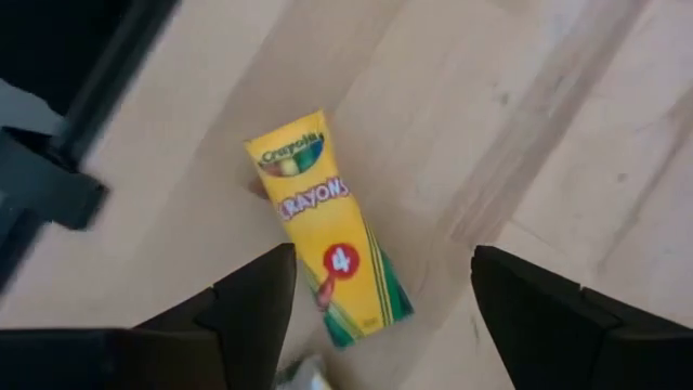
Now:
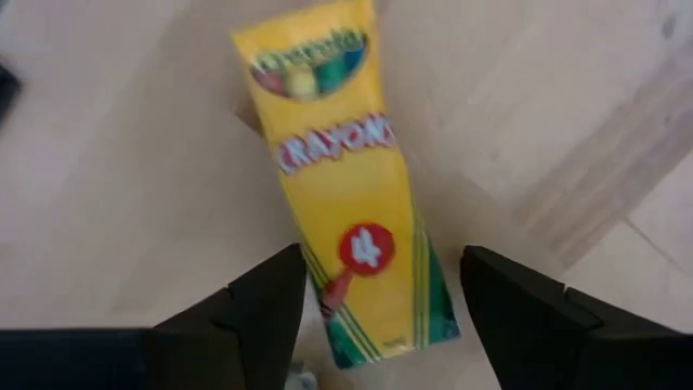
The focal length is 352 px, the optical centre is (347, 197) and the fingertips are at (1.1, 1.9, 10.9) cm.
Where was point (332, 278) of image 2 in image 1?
[322, 283]
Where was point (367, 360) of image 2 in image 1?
[354, 338]
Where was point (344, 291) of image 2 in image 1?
[331, 291]
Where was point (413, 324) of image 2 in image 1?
[380, 309]
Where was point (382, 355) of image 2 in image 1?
[364, 333]
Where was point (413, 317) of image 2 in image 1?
[380, 304]
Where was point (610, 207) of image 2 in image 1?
[500, 212]
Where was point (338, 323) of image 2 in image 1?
[331, 315]
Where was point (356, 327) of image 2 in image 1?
[344, 316]
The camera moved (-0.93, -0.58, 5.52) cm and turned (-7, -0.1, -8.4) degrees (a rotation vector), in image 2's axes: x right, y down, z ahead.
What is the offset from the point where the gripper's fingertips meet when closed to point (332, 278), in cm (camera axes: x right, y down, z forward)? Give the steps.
In image 1: (322, 283)
Lens distortion: small
Without the rotation = (322, 283) rotated by (7, 0.1, 8.4) degrees = (314, 234)
Disparity in y = 234 - 278 = -44 px
Pixels from centre = 234 - 197 = 37 px
Depth = (focal length × move down - pixels from centre × move ahead) / disparity = (352 × (-0.58) - 37 × 5.52) / (-44) = (-204.16 - 204.24) / (-44) = -408.4 / (-44) = 9.3 cm
Right of the camera = (x - centre x) × depth / focal length = (332 - 347) × 9.3 / 352 = -0.4 cm
Down from the camera = (y - centre y) × depth / focal length = (278 - 197) × 9.3 / 352 = 2.1 cm
Offset = (right, down, depth) - fingertips = (-0.4, 2.1, 9.3) - (1.1, 1.9, 10.9) = (-1.5, 0.2, -1.6) cm
Would the fingertips close on that exact spot? yes
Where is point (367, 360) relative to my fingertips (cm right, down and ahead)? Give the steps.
In image 1: (354, 338)
Lens distortion: small
Without the rotation = (354, 338) rotated by (7, 0.1, 8.4) degrees = (338, 290)
Disparity in y = 290 - 360 = -70 px
Pixels from centre = 290 - 197 = 93 px
Depth = (focal length × move down - pixels from centre × move ahead) / disparity = (352 × (-0.58) - 93 × 5.52) / (-70) = (-204.16 - 513.36) / (-70) = -717.52 / (-70) = 10.3 cm
Right of the camera = (x - centre x) × depth / focal length = (367 - 347) × 10.3 / 352 = 0.6 cm
Down from the camera = (y - centre y) × depth / focal length = (360 - 197) × 10.3 / 352 = 4.8 cm
Offset = (right, down, depth) - fingertips = (0.6, 4.8, 10.3) - (1.1, 1.9, 10.9) = (-0.5, 2.9, -0.6) cm
Would the fingertips close on that exact spot? no
